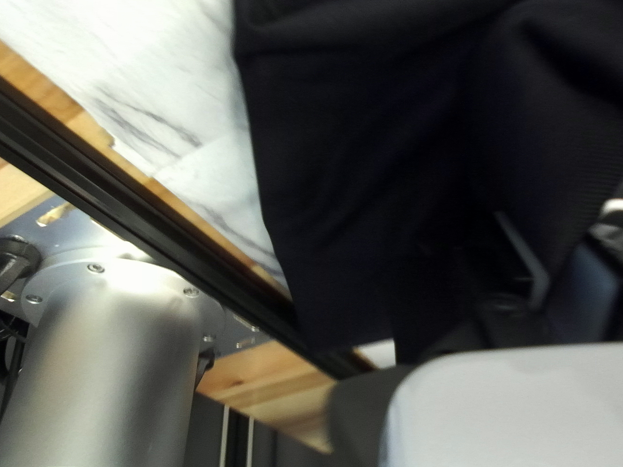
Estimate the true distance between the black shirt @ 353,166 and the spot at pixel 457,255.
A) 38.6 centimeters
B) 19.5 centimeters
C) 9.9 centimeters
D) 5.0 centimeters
C
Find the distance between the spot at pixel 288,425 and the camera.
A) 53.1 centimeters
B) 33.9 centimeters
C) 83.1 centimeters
A
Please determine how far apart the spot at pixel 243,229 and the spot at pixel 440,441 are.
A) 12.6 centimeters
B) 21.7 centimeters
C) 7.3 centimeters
B
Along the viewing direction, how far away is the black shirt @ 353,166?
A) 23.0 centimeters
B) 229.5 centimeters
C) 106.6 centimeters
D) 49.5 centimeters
A
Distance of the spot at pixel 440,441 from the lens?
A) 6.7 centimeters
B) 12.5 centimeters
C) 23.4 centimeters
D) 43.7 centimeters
A
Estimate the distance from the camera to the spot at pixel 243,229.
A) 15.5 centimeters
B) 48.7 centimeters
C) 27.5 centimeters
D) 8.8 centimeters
C
